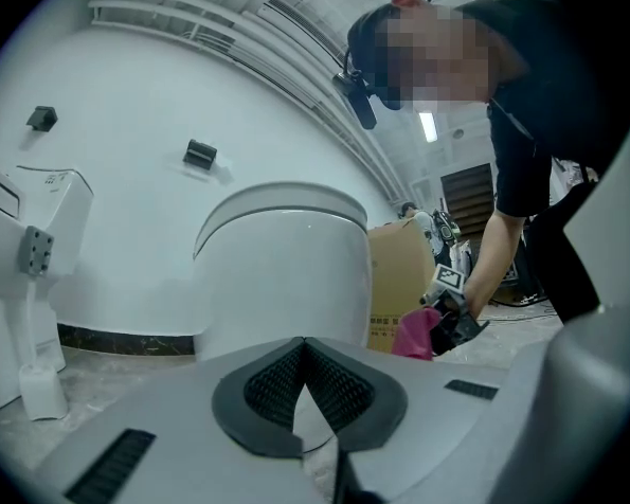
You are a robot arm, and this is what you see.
* **depth reading for the pink cloth:** 0.220 metres
* **can see the toilet:** yep
* **box (x, y):** (393, 286)
